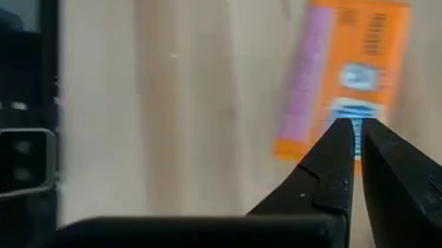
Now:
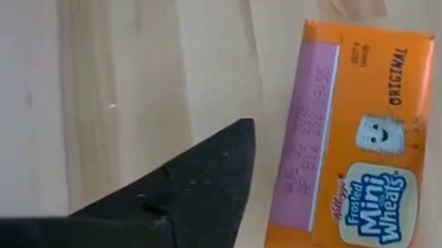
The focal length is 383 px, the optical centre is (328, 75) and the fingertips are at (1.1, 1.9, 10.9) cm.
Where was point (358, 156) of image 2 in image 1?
[341, 92]
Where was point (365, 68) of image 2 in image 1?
[351, 27]
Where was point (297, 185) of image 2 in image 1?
[297, 110]
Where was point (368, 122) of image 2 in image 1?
[350, 68]
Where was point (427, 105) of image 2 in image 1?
[397, 57]
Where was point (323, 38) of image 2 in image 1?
[322, 3]
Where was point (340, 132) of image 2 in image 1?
[329, 74]
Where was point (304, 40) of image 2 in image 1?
[308, 5]
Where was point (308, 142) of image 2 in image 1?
[307, 81]
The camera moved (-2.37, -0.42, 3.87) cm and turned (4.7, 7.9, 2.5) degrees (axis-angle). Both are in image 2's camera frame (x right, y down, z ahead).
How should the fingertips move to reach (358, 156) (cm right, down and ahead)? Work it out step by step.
Same point in image 1: (341, 92)
Lens distortion: small
Without the rotation = (341, 92) rotated by (-4.7, -7.9, -2.5) degrees = (289, 124)
Shift in x = 289 - 358 = -69 px
Pixels from centre = 289 - 328 = -39 px
Depth = (focal length * move right - pixels from centre * move ahead) / shift = (383 * (-2.37) - (-39) * 3.87) / (-69) = (-907.71 - (-150.93)) / (-69) = -756.78 / (-69) = 11.0 cm
Right of the camera = (x - centre x) * depth / focal length = (358 - 328) * 11.0 / 383 = 0.9 cm
Down from the camera = (y - centre y) * depth / focal length = (156 - 75) * 11.0 / 383 = 2.3 cm
Offset = (right, down, depth) - fingertips = (0.9, 2.3, 11.0) - (1.1, 1.9, 10.9) = (-0.2, 0.4, 0.1) cm
Between the fingers? yes
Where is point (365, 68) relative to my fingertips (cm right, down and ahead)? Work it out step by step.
Same point in image 1: (351, 27)
Lens distortion: small
Without the rotation = (351, 27) rotated by (-4.7, -7.9, -2.5) degrees = (297, 59)
Shift in x = 297 - 365 = -68 px
Pixels from centre = 297 - 328 = -31 px
Depth = (focal length * move right - pixels from centre * move ahead) / shift = (383 * (-2.37) - (-31) * 3.87) / (-68) = (-907.71 - (-119.97)) / (-68) = -787.74 / (-68) = 11.6 cm
Right of the camera = (x - centre x) * depth / focal length = (365 - 328) * 11.6 / 383 = 1.1 cm
Down from the camera = (y - centre y) * depth / focal length = (68 - 75) * 11.6 / 383 = -0.2 cm
Offset = (right, down, depth) - fingertips = (1.1, -0.2, 11.6) - (1.1, 1.9, 10.9) = (0.0, -2.1, 0.7) cm
Between the fingers? maybe
